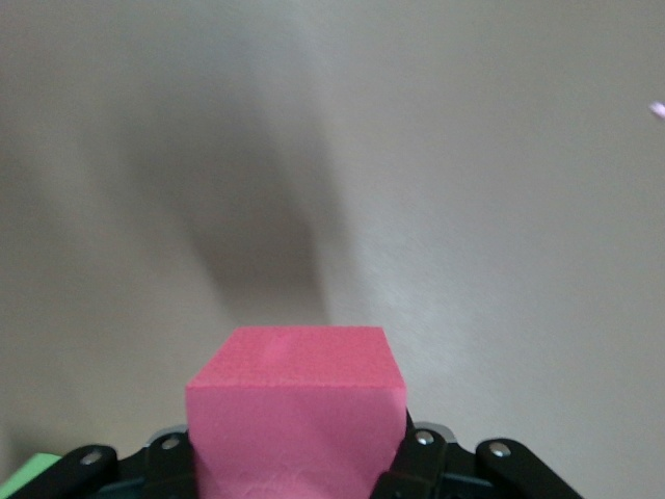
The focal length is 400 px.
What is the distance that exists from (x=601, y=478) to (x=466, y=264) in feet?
0.614

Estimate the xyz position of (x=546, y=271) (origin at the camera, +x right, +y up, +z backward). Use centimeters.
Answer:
(14.2, -1.4, -26.9)

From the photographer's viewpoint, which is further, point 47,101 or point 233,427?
point 47,101

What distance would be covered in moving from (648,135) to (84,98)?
1.194 feet

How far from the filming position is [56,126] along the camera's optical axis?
0.253 m

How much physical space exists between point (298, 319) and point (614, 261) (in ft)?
0.711

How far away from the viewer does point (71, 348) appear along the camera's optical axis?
0.882 ft

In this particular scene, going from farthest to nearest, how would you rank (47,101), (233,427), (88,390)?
(88,390), (47,101), (233,427)

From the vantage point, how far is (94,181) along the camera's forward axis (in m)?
0.257

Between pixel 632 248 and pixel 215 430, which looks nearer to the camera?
pixel 215 430

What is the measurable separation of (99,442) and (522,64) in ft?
1.244

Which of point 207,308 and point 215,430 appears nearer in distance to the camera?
point 215,430

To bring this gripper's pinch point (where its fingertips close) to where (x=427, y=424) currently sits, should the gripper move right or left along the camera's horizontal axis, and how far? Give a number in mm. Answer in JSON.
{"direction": "right", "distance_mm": 42}

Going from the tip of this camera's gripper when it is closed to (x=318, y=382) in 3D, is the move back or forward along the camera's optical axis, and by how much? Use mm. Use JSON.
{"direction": "back", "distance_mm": 57}

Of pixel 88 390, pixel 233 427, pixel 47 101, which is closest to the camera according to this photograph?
pixel 233 427

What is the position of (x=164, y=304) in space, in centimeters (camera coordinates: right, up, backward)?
(-11.3, -3.5, -26.7)

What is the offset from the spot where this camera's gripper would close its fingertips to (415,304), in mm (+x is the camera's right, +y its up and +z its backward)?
(64, 24, -106)

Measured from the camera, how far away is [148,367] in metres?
0.271

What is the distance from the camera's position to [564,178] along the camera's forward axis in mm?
263

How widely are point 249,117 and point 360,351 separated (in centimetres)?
18.2

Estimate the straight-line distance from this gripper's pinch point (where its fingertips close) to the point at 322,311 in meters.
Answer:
0.107

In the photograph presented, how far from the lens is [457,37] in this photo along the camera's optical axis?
25.2 centimetres

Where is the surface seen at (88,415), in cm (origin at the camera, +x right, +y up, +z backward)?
(-16.9, -11.3, -27.4)

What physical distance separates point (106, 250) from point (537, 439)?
1.061ft

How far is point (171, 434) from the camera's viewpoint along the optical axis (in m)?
0.115

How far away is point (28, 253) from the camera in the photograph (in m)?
0.261

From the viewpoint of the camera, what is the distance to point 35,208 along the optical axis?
0.847 feet
